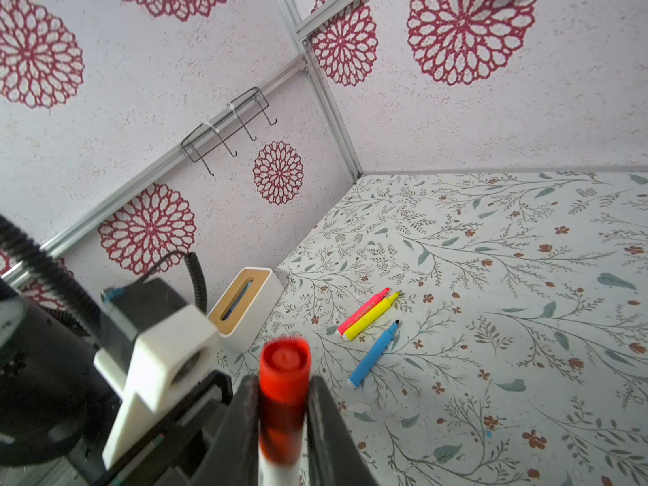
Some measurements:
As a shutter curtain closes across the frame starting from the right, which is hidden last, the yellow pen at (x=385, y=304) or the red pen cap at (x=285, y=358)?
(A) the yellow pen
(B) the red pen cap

(B) the red pen cap

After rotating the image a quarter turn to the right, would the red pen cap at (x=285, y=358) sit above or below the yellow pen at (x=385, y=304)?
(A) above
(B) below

(A) above

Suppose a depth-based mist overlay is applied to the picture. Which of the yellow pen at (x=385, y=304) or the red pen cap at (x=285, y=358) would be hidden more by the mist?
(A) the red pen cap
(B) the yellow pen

(B) the yellow pen

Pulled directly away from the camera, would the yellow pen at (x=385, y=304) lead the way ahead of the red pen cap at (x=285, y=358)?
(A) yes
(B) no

(A) yes

